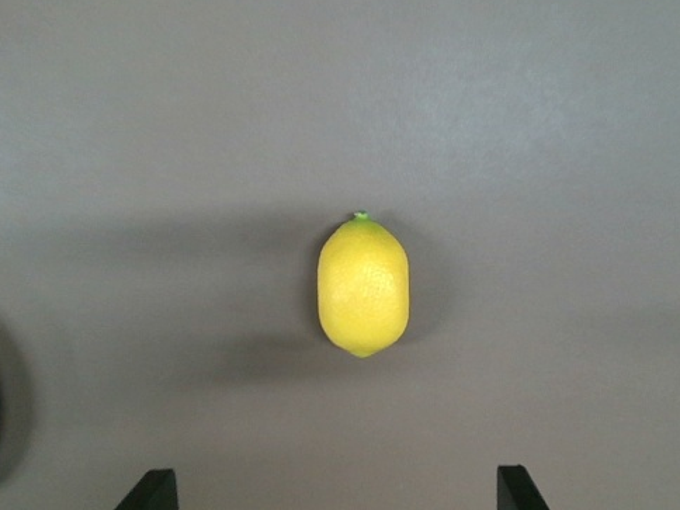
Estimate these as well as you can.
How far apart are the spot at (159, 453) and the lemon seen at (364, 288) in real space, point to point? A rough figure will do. Around 223 millimeters
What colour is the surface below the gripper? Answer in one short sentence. The surface is grey.
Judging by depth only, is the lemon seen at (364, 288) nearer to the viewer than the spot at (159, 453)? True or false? True
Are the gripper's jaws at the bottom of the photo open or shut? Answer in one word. Open
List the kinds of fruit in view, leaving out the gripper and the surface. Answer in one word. Lemon
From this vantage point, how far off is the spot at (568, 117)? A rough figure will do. Around 356 millimeters
